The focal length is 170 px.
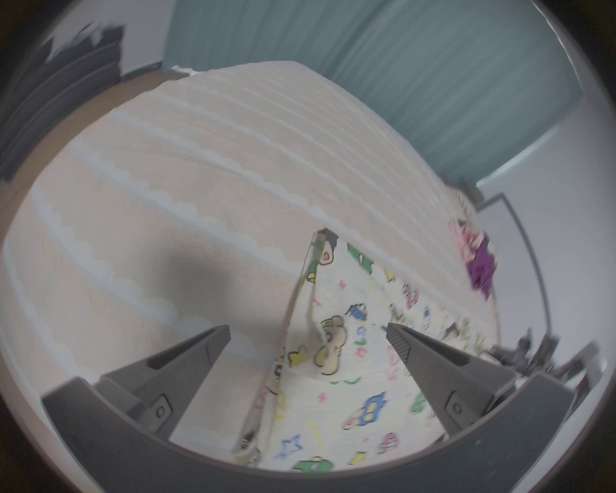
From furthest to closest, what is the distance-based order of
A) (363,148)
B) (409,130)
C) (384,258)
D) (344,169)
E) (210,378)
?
(409,130) → (363,148) → (344,169) → (384,258) → (210,378)

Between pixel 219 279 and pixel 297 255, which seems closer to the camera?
pixel 219 279

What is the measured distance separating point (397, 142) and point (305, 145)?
707 mm

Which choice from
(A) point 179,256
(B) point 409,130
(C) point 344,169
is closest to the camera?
(A) point 179,256

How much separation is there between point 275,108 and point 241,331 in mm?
367

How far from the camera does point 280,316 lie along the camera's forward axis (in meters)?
0.13

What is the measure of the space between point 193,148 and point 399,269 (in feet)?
1.05

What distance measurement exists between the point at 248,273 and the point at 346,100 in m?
0.85

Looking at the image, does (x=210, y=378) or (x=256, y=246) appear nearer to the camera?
(x=210, y=378)

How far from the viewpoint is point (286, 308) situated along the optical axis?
13.4 cm

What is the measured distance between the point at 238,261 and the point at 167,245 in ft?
0.19

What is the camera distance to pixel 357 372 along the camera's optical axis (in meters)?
0.12

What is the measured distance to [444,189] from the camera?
920 mm

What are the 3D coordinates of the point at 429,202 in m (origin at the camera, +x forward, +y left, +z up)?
(0.497, -0.431, 0.154)

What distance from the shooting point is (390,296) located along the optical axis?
0.649ft

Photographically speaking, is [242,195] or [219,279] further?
[242,195]

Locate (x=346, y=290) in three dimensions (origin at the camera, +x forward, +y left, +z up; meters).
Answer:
(0.159, -0.039, -0.044)

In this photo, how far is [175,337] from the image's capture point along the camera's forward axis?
0.282ft

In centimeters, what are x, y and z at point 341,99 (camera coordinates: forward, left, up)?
(55.9, -14.8, 62.7)

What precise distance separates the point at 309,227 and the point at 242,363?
0.14m

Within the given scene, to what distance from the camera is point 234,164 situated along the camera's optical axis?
0.549 feet

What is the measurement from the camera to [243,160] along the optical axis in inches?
6.90

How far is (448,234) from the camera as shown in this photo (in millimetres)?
493
